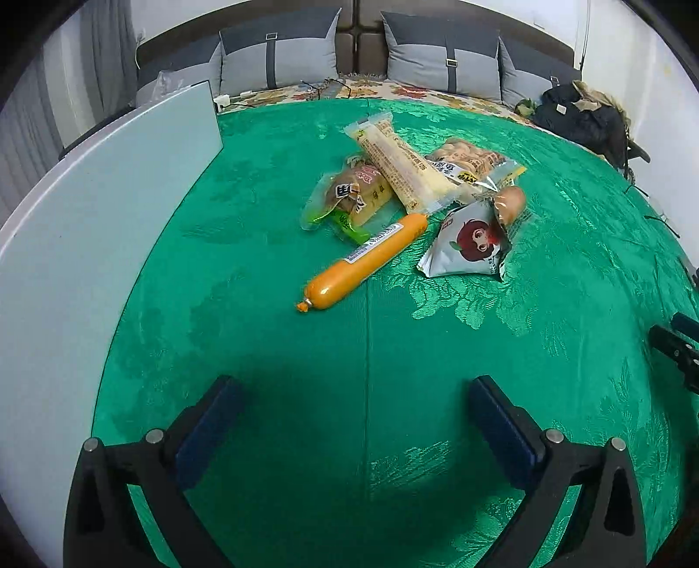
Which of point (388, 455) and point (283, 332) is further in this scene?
point (283, 332)

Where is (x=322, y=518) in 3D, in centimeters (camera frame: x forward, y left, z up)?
(7.8, 1.2, -8.4)

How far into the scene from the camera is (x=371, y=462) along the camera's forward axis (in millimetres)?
93

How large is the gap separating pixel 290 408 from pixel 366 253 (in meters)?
0.083

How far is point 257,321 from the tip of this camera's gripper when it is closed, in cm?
5.4

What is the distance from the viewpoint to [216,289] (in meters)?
0.143

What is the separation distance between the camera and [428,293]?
140 mm

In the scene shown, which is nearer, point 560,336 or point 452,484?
point 452,484

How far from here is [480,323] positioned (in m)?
0.129

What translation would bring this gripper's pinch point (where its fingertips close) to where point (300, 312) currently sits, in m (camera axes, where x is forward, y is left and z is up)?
(0.003, 0.026, 0.028)

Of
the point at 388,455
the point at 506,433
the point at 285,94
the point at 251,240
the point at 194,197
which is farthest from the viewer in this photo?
the point at 285,94

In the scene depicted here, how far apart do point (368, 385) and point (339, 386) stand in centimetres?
1.3

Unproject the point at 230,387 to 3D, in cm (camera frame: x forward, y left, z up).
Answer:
(9.7, 4.9, -3.5)

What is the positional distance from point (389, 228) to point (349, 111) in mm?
321

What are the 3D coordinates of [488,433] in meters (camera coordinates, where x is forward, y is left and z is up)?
(0.085, -0.052, -0.051)

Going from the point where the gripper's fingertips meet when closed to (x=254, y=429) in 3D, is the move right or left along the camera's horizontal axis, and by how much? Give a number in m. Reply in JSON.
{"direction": "left", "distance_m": 0.042}

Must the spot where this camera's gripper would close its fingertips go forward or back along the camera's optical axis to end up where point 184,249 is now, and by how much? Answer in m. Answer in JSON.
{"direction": "forward", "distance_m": 0.034}

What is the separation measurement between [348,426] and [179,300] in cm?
12.0

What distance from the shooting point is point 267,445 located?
0.314ft

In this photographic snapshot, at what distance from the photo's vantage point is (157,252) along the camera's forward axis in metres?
0.165

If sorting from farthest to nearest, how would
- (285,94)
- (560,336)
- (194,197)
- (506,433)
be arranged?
(285,94) > (194,197) > (560,336) > (506,433)

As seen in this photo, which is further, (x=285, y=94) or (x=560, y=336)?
(x=285, y=94)

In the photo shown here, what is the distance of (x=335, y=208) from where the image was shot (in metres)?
0.164

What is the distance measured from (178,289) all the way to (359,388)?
0.125 meters

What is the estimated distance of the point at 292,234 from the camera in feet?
0.553

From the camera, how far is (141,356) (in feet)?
0.380

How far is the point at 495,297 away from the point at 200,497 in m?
0.181
